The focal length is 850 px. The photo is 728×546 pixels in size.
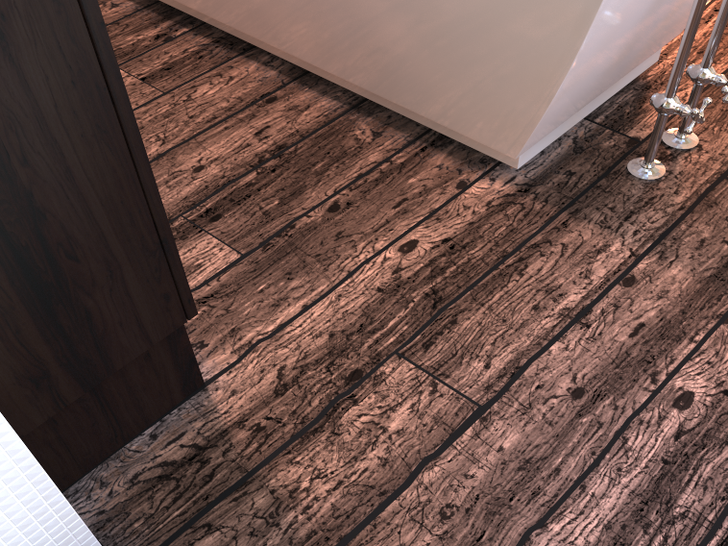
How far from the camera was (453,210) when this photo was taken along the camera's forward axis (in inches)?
75.0

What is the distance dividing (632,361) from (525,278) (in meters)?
0.28

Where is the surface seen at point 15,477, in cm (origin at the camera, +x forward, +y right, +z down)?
(92, -38, 22)

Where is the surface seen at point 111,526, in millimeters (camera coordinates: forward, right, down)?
(1399, -416, 418)

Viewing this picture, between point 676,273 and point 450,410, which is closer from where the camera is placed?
point 450,410

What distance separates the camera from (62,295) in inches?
45.8

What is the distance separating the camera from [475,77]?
1.78 metres

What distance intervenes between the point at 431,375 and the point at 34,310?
74 cm

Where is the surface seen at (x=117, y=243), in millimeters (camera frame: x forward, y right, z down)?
(1188, -343, -41)

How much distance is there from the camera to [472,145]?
79.5 inches

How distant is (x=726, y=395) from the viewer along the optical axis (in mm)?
1535

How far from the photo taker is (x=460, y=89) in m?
1.84

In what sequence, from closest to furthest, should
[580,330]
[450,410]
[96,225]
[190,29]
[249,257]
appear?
[96,225], [450,410], [580,330], [249,257], [190,29]

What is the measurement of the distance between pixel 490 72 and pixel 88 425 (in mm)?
1025

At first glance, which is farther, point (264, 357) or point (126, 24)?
point (126, 24)

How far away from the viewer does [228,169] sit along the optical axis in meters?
2.03

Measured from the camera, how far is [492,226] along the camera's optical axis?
1.87 metres

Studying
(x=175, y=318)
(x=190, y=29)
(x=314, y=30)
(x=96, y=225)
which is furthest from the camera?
(x=190, y=29)

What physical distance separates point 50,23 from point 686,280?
51.6 inches

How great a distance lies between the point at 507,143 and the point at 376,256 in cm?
38

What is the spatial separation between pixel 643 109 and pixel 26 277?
161cm

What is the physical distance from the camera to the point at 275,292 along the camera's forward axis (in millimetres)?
1744

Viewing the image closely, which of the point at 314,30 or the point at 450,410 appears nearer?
the point at 450,410
